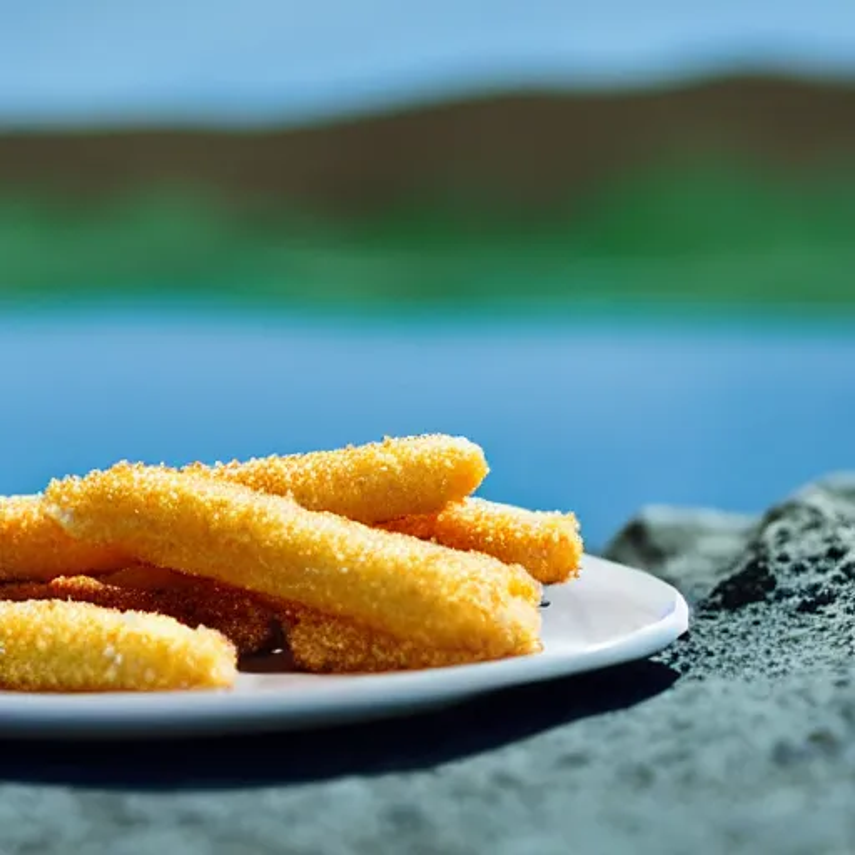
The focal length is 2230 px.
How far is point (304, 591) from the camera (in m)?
0.429
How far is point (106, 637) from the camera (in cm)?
41.4
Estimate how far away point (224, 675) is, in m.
0.411
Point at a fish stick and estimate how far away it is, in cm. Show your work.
Position in the image: (306, 556)
Edge pixels: (49, 486), (536, 623)
Size in the image = sqrt((536 - 49)^2 + (623 - 486)^2) = 506 px
Actual size: about 9.8 cm
Depth = focal length * actual size / size in the image = 2230 * 9.8 / 506 = 43.2 cm
